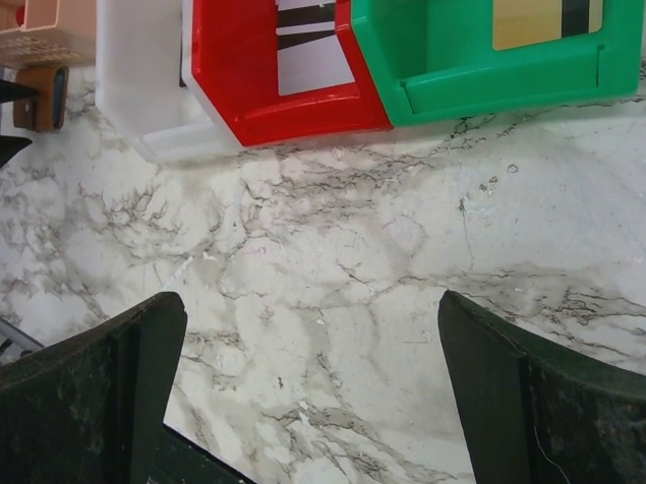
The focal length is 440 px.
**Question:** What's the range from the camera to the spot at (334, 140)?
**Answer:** In camera coordinates, the spot at (334, 140) has a depth of 0.320m.

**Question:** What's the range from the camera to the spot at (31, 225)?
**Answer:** In camera coordinates, the spot at (31, 225) has a depth of 0.601m.

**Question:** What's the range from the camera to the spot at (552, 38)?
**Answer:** In camera coordinates, the spot at (552, 38) has a depth of 0.234m.

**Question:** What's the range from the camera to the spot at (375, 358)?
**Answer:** In camera coordinates, the spot at (375, 358) has a depth of 0.301m.

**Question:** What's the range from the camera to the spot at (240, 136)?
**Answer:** In camera coordinates, the spot at (240, 136) has a depth of 0.319m.

